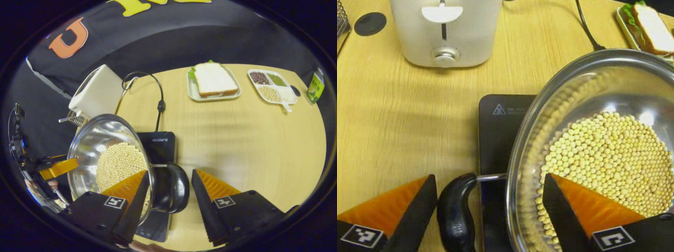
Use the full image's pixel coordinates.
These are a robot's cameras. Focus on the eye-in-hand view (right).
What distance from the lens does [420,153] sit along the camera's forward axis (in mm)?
245

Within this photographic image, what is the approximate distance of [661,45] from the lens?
0.353 m

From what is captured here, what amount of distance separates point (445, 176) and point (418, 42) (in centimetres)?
16.9

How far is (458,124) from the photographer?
10.42 inches

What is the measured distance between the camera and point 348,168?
8.71 inches

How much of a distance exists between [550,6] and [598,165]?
13.87 inches

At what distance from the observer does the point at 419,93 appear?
269 millimetres

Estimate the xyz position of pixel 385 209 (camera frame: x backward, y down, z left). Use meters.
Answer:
(-0.106, 0.054, 0.062)

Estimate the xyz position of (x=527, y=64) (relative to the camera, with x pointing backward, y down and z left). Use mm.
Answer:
(-323, -100, -32)

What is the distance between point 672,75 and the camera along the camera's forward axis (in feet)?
0.633

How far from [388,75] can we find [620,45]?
405 mm

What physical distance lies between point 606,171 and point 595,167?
0.54 inches

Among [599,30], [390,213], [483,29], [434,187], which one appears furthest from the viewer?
[599,30]

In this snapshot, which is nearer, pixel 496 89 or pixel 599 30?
pixel 496 89

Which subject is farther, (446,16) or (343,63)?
(343,63)

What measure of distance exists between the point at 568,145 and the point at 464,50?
0.164m

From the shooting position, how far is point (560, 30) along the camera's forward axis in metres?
0.366

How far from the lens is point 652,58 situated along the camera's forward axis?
0.189 m

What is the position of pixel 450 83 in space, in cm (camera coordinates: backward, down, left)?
(-28.2, -6.0, 6.9)

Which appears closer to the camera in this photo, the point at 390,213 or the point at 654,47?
the point at 390,213

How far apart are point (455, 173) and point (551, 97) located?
0.482 ft

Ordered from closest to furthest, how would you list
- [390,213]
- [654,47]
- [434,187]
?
[390,213] < [434,187] < [654,47]

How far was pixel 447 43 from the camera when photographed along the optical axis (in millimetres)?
233
